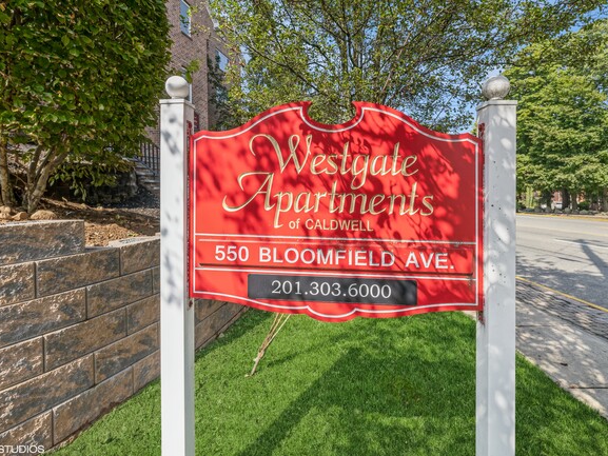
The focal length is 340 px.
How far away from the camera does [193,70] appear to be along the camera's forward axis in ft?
15.4

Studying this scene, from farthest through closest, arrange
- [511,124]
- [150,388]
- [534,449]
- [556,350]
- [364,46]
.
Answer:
[364,46] → [556,350] → [150,388] → [534,449] → [511,124]

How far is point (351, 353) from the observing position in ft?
13.9

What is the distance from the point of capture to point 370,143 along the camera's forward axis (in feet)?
6.47

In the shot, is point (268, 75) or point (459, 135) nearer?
point (459, 135)

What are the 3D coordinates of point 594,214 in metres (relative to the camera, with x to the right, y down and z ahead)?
(26.88, -1.27, 31.70)

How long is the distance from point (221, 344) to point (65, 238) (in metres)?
2.44

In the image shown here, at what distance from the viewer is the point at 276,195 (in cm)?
201

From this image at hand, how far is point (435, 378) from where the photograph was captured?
3.61m

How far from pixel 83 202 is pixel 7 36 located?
3.06m

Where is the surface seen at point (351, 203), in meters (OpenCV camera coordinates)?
(0.27, -0.14, 1.97)

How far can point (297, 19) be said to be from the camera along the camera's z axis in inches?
193

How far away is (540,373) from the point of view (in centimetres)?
370

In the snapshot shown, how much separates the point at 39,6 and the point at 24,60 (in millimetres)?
434

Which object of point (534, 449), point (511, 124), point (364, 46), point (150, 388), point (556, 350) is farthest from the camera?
point (364, 46)

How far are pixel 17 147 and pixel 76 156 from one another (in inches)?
28.1

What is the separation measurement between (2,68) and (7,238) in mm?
1350

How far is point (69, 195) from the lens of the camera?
5.24 meters

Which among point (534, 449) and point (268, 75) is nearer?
point (534, 449)

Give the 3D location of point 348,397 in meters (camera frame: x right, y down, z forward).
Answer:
(0.43, 1.64, 3.29)

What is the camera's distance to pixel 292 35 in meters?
4.72

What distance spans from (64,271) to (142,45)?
2405mm
